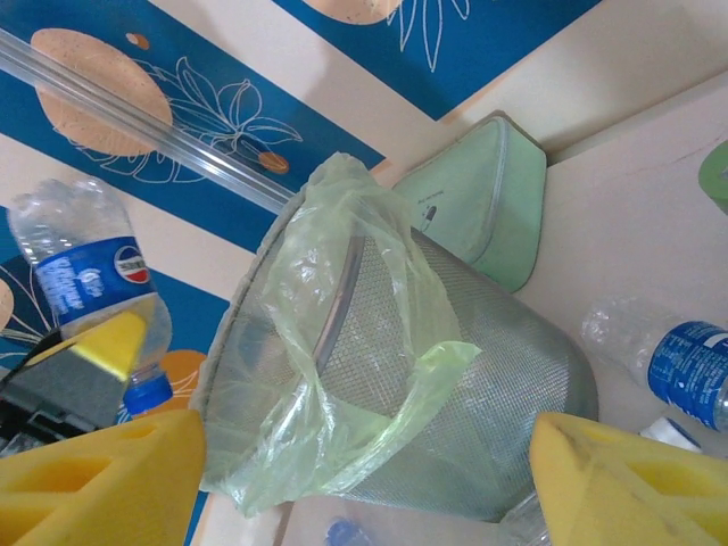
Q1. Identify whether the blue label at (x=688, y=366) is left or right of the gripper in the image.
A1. Right

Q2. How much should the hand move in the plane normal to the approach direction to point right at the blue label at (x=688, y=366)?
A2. Right 0.209 metres, down 0.111 metres

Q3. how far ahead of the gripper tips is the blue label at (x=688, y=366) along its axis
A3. 0.162 metres

